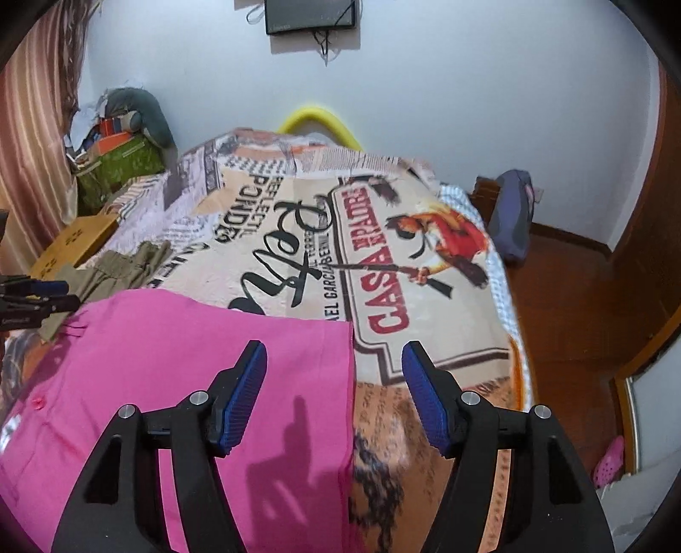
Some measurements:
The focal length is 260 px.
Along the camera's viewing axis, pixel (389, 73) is 35 inches out.
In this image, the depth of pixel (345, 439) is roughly 6 inches.
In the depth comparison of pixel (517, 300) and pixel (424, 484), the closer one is pixel (424, 484).
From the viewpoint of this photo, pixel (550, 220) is 46 inches away.
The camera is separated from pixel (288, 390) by 7 inches.
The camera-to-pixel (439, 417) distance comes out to 3 inches.
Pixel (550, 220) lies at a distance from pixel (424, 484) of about 68 inches.
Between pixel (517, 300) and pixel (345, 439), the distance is 43 inches.
